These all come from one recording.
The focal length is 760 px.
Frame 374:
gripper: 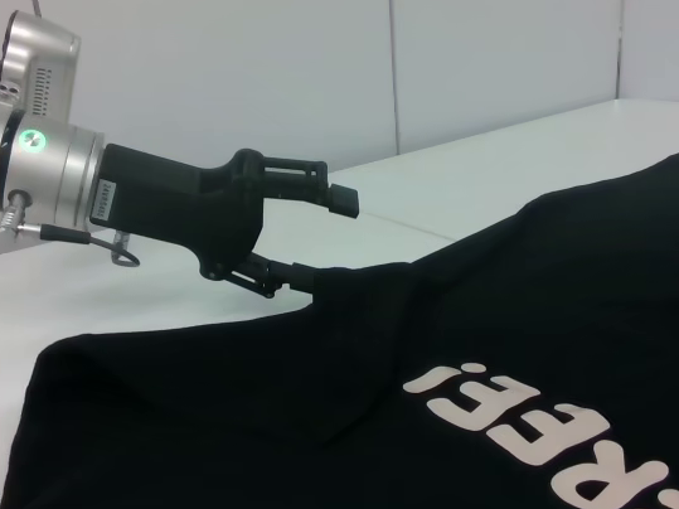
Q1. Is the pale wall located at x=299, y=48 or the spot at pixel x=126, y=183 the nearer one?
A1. the spot at pixel x=126, y=183

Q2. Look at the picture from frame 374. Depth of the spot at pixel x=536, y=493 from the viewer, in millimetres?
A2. 319 mm

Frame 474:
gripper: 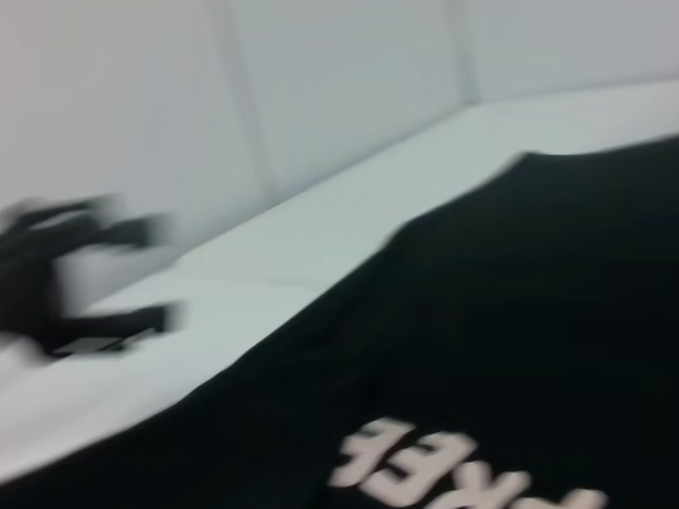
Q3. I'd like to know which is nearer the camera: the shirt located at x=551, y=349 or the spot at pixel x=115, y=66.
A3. the shirt located at x=551, y=349

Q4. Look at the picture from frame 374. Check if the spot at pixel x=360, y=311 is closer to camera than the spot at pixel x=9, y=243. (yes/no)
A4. yes

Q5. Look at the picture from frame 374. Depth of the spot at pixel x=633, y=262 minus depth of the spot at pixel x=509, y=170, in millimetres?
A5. -282 mm

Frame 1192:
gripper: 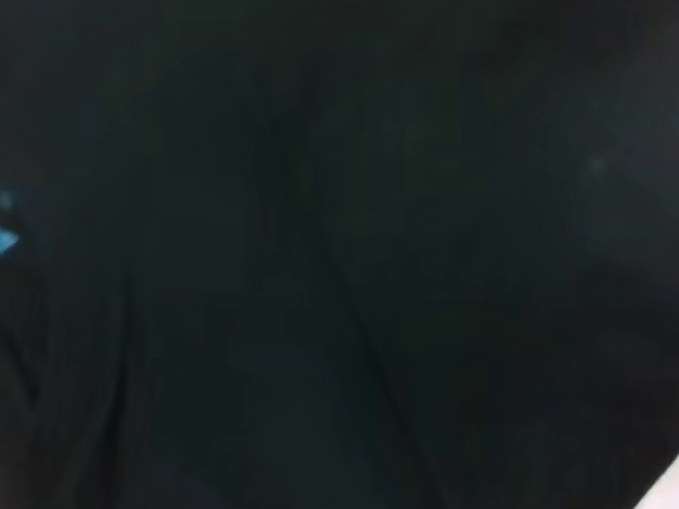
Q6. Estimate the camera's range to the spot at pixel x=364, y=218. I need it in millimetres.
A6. 236 mm

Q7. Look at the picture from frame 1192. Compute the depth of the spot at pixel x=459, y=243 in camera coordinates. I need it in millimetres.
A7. 227 mm

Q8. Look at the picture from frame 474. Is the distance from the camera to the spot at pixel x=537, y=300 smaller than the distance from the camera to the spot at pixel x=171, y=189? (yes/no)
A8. yes

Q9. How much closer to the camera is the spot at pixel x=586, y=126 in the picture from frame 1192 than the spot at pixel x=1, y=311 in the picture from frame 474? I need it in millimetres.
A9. 204 mm

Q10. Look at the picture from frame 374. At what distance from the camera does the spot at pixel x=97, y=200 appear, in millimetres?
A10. 437 mm

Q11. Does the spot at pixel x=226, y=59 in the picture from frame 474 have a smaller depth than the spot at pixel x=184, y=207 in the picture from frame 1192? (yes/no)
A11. no

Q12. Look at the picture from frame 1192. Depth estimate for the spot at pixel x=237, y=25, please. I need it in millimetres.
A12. 257 mm

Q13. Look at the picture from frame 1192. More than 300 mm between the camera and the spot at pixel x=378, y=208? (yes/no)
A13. no

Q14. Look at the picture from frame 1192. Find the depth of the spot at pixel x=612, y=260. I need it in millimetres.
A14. 215 mm

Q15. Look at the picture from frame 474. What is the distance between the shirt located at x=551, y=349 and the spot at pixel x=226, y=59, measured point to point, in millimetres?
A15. 610 mm

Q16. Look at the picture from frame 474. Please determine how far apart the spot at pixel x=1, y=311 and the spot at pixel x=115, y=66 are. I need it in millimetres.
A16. 478 mm

